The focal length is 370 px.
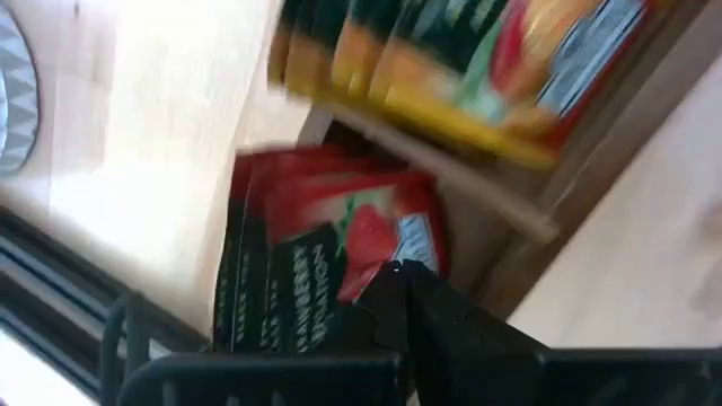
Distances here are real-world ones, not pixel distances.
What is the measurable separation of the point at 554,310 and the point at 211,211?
0.552 feet

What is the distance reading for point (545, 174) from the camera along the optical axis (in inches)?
4.39

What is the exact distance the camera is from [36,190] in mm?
246

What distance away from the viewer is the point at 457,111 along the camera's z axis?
91mm

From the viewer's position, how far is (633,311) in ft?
0.430

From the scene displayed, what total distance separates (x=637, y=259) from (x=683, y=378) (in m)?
0.114

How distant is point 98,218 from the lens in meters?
0.229

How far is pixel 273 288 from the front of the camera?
0.099 m

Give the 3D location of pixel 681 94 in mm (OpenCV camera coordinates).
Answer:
(99, -35, 113)

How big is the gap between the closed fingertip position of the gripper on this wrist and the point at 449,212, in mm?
30

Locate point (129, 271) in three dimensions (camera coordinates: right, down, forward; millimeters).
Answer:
(-148, 40, 228)

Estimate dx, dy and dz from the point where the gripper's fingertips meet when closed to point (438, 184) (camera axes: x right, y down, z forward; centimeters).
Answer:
(1.5, -2.7, 1.2)

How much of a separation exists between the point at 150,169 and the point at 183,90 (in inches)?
2.01

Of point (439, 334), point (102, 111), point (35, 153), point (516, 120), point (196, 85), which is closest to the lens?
point (439, 334)

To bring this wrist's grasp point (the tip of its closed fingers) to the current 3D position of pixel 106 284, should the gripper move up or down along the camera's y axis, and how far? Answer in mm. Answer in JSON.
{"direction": "down", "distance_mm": 30}

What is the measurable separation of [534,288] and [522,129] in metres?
0.074

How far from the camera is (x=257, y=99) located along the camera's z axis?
0.558ft

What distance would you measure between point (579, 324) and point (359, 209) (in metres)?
0.101

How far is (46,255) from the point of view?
232 mm

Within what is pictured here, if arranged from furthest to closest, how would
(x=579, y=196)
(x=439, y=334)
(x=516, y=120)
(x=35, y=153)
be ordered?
(x=35, y=153) > (x=579, y=196) > (x=516, y=120) > (x=439, y=334)

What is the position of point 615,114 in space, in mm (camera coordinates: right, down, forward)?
(74, -27, 106)

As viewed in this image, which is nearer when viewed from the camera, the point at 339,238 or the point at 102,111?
the point at 339,238

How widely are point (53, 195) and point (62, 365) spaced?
116mm

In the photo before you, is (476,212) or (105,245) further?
(105,245)

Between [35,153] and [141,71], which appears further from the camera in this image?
[35,153]

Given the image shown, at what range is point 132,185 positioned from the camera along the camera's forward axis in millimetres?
212

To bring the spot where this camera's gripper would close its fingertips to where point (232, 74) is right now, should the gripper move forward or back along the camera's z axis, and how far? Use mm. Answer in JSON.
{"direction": "forward", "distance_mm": 63}
